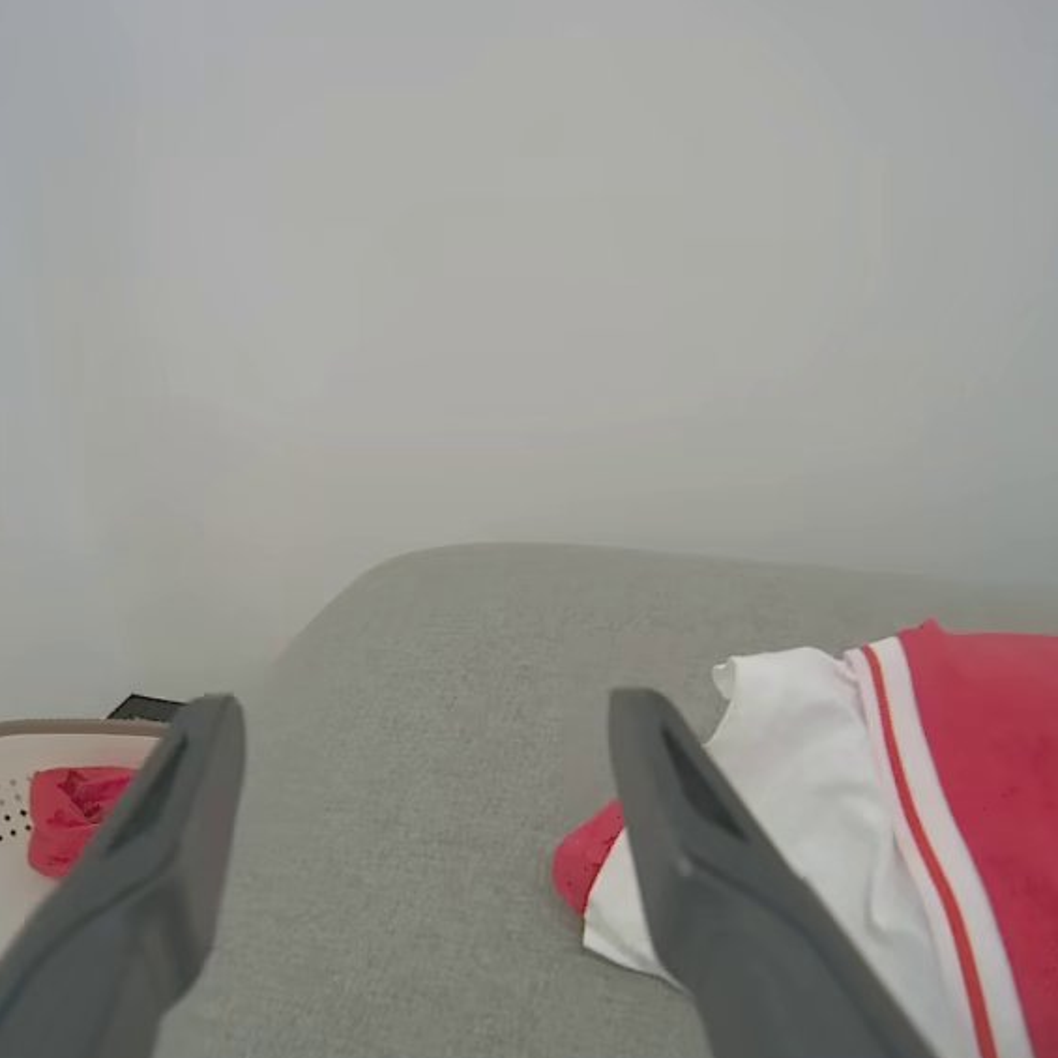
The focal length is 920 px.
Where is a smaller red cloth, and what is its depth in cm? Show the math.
Position in the image: (73, 794)
Endpoints: (29, 857), (90, 766)
Apparent size = sqrt((90 - 29)**2 + (857 - 766)**2) = 110 px
Real size ~ 8.4 cm
Distance = focal length * real size / apparent size = 920 * 8.4 / 110 = 70.3 cm
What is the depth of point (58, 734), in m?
0.78
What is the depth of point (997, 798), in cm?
25.5
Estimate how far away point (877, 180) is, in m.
0.56
